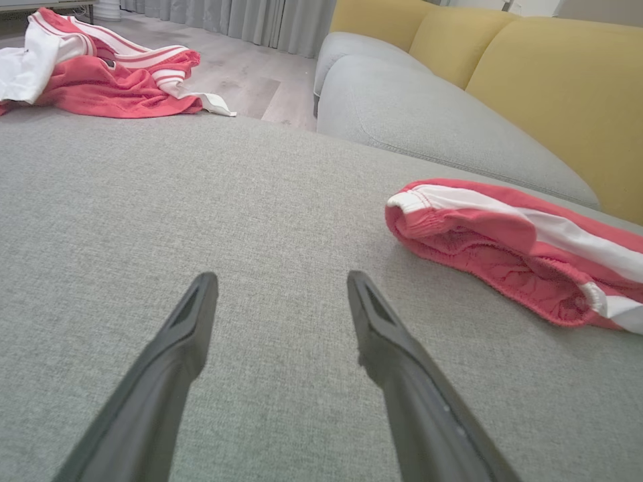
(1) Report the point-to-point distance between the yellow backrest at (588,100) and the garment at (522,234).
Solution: 953 mm
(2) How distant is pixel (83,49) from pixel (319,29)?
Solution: 3564 mm
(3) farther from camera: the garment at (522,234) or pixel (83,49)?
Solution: pixel (83,49)
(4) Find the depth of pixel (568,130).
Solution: 937 mm
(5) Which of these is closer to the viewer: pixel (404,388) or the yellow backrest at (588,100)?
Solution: pixel (404,388)
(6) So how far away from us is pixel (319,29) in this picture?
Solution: 3331 mm
